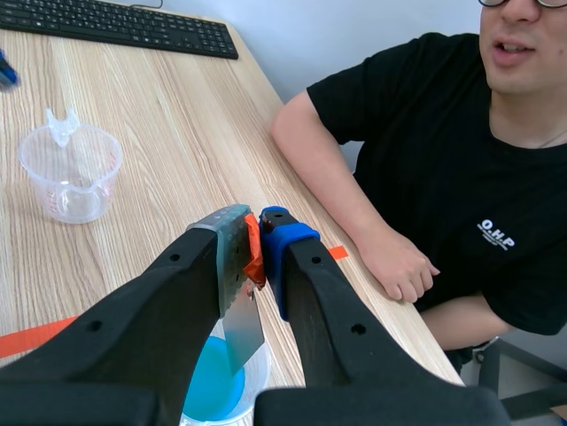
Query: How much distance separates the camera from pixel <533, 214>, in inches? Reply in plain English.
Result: 19.2 in or so.
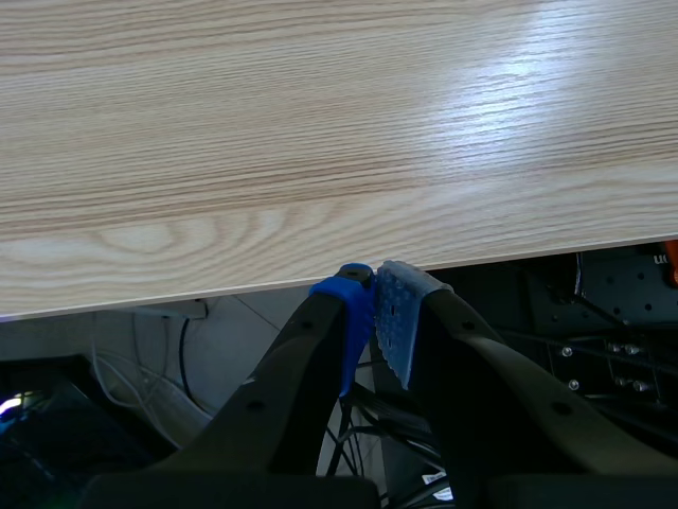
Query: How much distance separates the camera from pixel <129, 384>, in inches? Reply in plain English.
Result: 34.4 in or so.
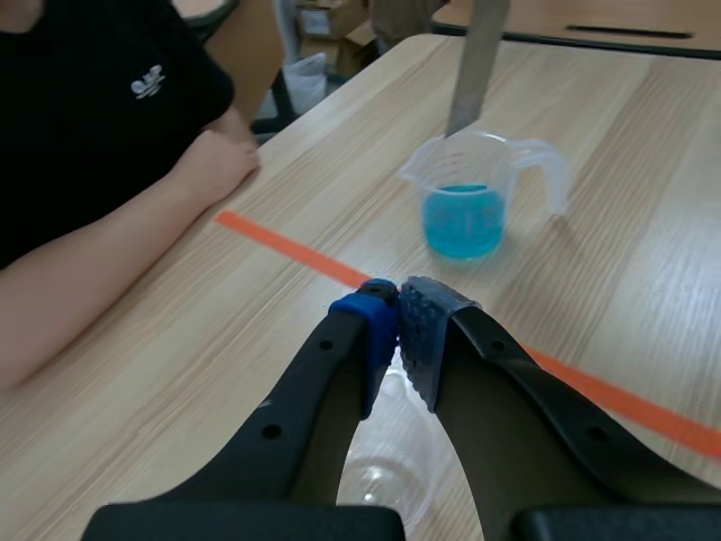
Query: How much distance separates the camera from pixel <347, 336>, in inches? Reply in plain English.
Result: 3.8 in or so.
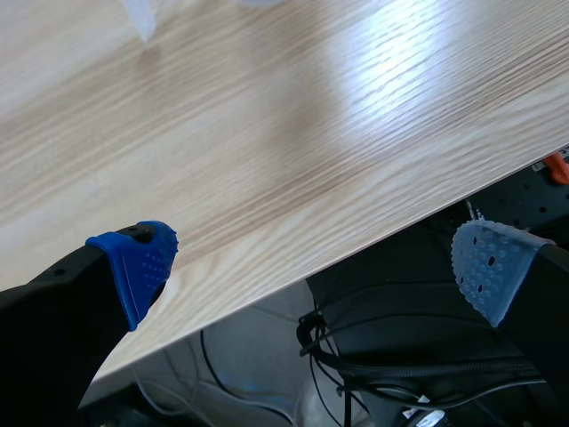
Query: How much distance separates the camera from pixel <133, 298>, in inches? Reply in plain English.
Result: 3.6 in or so.
